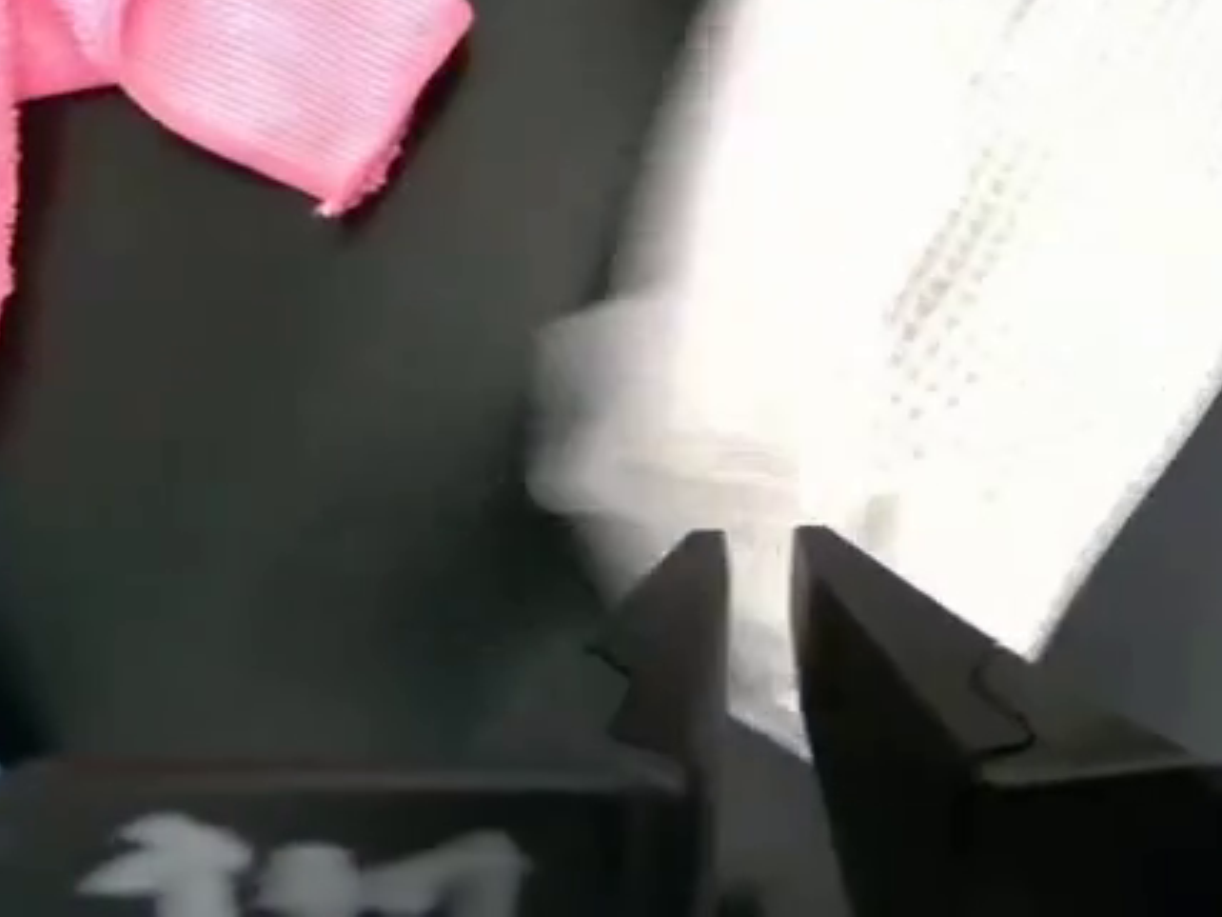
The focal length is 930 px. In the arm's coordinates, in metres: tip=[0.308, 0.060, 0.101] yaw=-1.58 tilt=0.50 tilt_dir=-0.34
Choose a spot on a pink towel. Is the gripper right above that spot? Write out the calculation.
Pink towel: pixel (258, 4)
Where the gripper would land: (625, 538)
Gap right in the image ~ -0.083 m
Gap up in the image ~ 0.113 m
Image right, in the arm's axes = (cos(yaw), sin(yaw)) = (cos(-1.58), sin(-1.58)) = (-0.009, -1.000)
Image up, in the arm's axes = (-sin(yaw), cos(yaw)) = (1.000, -0.009)
Move = gap right * image right + gap up * image up = -0.083 * (-0.009, -1.000) + 0.113 * (1.000, -0.009) = (0.114, 0.082) m
Target = tip + move = (0.308, 0.060) + (0.114, 0.082) = (0.422, 0.142) m
Length of the move = sqrt(0.114**2 + 0.082**2) = 0.140 m
Lined up (within 0.02 m)? 0.140 >= 0.02, so no
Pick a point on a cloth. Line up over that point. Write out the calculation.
Cloth: pixel (1015, 129)
Where the gripper would land: (625, 538)
Gap right in the image ~ 0.099 m
Gap up in the image ~ 0.104 m
Image right, in the arm's axes = (cos(yaw), sin(yaw)) = (cos(-1.58), sin(-1.58)) = (-0.009, -1.000)
Image up, in the arm's axes = (-sin(yaw), cos(yaw)) = (1.000, -0.009)
Move = gap right * image right + gap up * image up = 0.099 * (-0.009, -1.000) + 0.104 * (1.000, -0.009) = (0.103, -0.100) m
Target = tip + move = (0.308, 0.060) + (0.103, -0.100) = (0.411, -0.040) m
Length of the move = sqrt(0.103**2 + (-0.100)**2) = 0.144 m
Lined up before moving (within 0.02 m)? 0.144 >= 0.02, so no
